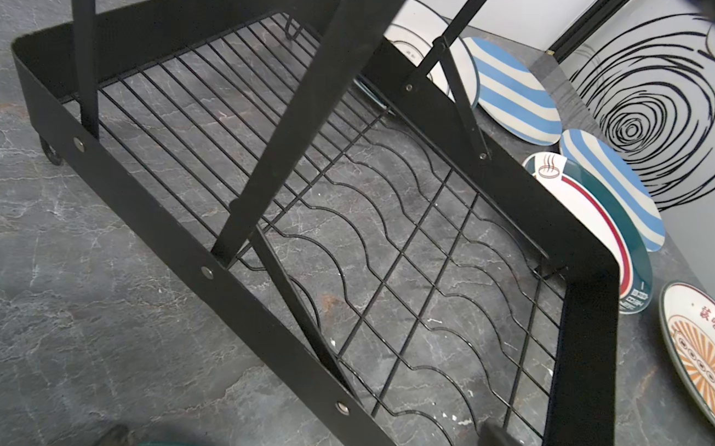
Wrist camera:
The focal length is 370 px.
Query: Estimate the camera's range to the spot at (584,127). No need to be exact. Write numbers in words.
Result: Sixty-nine centimetres.
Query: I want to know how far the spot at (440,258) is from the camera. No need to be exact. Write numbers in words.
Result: Thirty-four centimetres.
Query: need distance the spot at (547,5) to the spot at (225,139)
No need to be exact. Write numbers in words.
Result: Sixty-nine centimetres.
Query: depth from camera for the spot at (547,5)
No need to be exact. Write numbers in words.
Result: Seventy-two centimetres.
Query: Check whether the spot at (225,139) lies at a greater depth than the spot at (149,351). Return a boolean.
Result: True
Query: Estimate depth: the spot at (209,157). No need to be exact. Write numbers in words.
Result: Twenty-seven centimetres.
